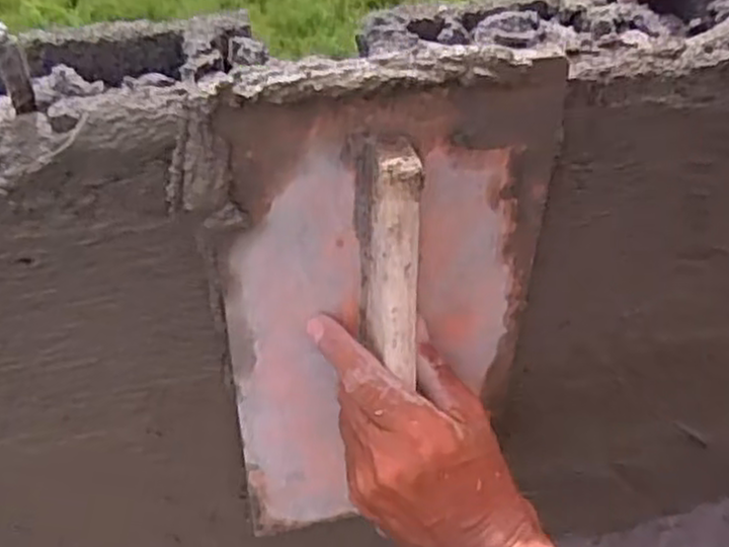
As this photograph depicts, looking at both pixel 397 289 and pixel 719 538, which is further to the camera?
pixel 719 538

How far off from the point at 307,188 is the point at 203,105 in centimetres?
6.3

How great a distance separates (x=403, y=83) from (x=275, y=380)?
7.37 inches

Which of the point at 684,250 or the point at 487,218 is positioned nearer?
the point at 487,218

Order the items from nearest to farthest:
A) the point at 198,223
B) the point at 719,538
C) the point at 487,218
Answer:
the point at 198,223 < the point at 487,218 < the point at 719,538

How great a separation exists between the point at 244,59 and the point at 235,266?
0.108 metres

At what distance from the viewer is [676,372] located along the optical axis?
0.524 meters

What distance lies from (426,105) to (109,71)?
0.576 ft

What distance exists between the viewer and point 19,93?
33.9cm

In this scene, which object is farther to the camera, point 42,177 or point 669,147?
point 669,147

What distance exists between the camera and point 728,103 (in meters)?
0.390

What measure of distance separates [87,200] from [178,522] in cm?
26.6

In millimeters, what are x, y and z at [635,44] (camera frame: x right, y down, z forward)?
(134, -113, 383)

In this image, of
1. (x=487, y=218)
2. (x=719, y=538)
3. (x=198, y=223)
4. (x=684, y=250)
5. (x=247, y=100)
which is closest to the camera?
(x=247, y=100)

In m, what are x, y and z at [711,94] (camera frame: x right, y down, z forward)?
(0.173, -0.089, 0.385)

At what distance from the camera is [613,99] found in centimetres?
37.8

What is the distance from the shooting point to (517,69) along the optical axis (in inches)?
13.26

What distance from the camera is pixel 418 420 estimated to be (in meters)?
0.378

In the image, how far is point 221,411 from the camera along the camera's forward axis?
1.535 ft

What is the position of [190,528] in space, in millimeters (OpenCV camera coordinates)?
(-120, 176, 530)

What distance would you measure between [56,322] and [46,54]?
0.448 ft

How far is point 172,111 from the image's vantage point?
34.3 centimetres

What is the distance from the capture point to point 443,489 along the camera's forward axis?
38.6 centimetres
